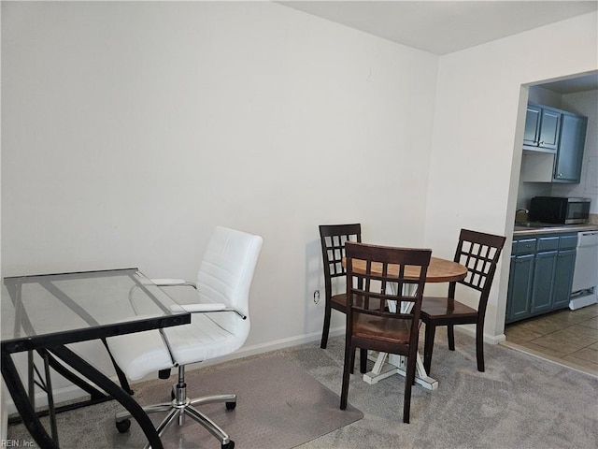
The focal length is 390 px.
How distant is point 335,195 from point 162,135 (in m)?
1.43

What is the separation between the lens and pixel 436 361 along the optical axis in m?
2.89

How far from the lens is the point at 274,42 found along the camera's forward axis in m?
2.74

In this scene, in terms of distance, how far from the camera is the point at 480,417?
2.20 metres

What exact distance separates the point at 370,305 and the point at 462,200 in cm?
148

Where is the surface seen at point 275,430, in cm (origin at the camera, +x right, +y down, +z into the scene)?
(-12, 107, 204)

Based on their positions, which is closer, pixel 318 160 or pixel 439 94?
pixel 318 160

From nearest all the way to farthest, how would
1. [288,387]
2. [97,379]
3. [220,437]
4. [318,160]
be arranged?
[97,379], [220,437], [288,387], [318,160]

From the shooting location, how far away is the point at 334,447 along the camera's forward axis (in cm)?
192

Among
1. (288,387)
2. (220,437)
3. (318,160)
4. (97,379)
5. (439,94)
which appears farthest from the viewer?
(439,94)

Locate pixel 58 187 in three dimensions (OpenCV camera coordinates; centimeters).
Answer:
(-130, -20, 211)

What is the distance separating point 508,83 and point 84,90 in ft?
10.1

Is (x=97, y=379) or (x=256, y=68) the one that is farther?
(x=256, y=68)

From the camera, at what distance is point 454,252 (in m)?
3.60

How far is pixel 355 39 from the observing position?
10.3ft

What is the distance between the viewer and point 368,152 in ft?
11.0

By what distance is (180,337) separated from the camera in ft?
6.13

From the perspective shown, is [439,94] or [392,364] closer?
[392,364]

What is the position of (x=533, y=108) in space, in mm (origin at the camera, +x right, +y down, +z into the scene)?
(2216, -1101, 3709)

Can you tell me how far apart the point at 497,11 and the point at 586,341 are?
2.79 meters

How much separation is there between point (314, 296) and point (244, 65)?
182 cm

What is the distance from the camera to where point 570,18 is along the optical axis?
277 cm

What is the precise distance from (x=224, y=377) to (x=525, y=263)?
111 inches
